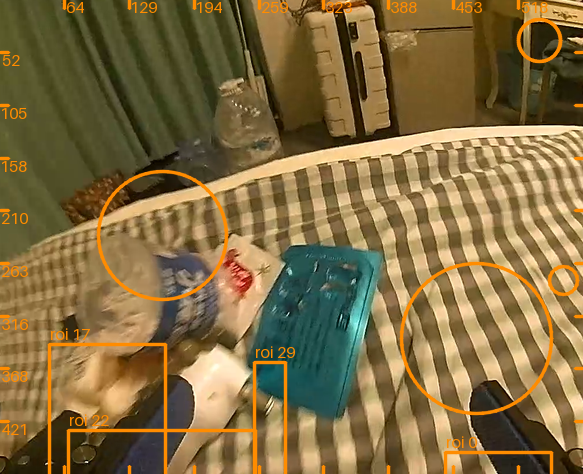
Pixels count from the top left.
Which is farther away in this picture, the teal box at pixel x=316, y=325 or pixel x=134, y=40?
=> pixel x=134, y=40
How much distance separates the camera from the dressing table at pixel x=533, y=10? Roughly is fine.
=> 99 cm
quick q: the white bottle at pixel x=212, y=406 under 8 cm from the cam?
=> no
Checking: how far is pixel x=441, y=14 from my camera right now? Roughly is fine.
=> 114 cm
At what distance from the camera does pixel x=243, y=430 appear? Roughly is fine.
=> 17 cm
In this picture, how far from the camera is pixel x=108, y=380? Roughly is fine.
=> 16 cm
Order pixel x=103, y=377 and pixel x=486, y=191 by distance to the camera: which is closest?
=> pixel x=103, y=377
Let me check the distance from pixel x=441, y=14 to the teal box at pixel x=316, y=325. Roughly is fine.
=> 146 cm
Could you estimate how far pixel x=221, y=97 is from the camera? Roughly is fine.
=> 131 cm
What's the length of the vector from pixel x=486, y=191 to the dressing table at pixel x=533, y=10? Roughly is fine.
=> 146 cm
